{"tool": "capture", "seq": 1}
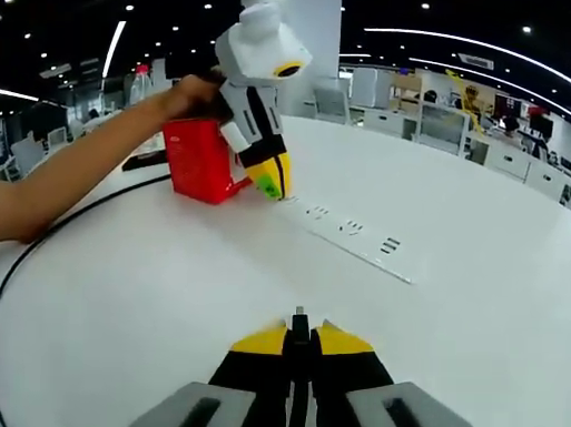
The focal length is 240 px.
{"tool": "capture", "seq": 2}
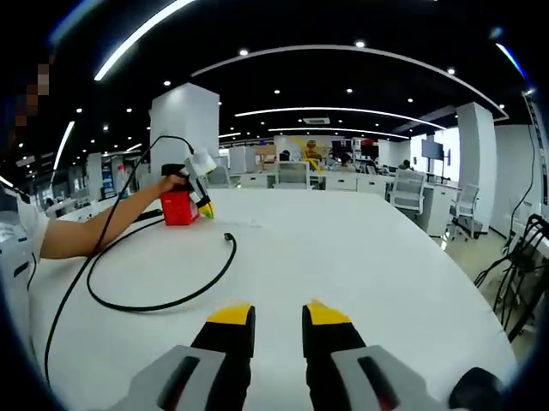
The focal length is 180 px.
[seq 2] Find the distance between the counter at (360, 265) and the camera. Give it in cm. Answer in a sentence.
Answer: From where the picture was taken, the counter at (360, 265) is about 27.4 centimeters away.
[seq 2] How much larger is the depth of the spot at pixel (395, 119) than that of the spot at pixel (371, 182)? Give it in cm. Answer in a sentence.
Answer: Taking the spot at pixel (371, 182) as the reference, the spot at pixel (395, 119) is farther away by 221.0 centimeters.
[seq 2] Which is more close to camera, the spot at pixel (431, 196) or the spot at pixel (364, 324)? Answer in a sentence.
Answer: In the comparison between the spot at pixel (431, 196) and the spot at pixel (364, 324), the closer to the camera is the spot at pixel (364, 324).
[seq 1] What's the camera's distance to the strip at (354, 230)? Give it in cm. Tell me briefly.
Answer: The depth at the strip at (354, 230) is 22.0 centimeters.
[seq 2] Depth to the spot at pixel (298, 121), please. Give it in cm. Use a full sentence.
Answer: The distance between the camera and the spot at pixel (298, 121) comes out to 529.3 centimeters.
